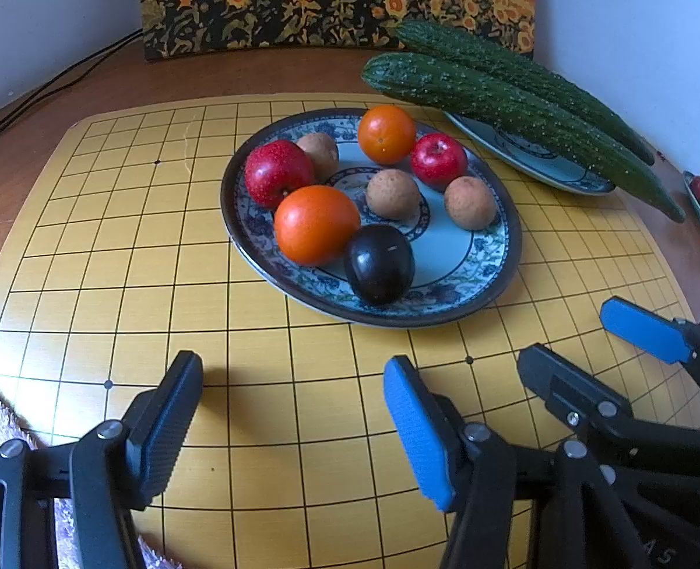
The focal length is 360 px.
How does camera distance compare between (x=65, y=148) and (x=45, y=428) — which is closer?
(x=45, y=428)

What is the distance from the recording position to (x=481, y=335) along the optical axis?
0.482 feet

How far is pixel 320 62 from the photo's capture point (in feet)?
0.963

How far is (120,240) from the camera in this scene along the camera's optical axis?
0.477ft

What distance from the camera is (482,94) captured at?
0.189 meters

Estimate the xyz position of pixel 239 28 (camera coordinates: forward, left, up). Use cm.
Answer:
(28.4, 10.3, 26.2)

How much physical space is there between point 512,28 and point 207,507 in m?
0.546

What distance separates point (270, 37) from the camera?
0.981 feet

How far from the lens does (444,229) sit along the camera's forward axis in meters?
0.172

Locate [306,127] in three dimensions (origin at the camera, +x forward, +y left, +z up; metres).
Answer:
(0.196, 0.023, 0.092)

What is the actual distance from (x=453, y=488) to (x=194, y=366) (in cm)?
8.4

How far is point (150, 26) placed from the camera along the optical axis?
25.1 cm

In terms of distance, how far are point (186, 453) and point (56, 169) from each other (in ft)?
0.666

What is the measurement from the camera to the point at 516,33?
13.86 inches

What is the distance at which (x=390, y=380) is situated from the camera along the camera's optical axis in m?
0.114

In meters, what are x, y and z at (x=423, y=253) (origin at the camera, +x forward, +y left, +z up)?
(0.162, -0.034, 0.014)

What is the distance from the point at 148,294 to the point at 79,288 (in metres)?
0.037

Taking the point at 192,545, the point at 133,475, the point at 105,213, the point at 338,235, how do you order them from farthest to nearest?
the point at 105,213 > the point at 338,235 > the point at 192,545 > the point at 133,475

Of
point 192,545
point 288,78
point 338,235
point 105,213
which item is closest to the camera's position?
point 192,545

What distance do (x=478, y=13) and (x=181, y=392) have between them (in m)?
0.482

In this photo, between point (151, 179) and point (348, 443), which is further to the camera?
point (151, 179)

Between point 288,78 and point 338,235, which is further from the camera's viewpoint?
point 288,78

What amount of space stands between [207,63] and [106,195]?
0.201 meters
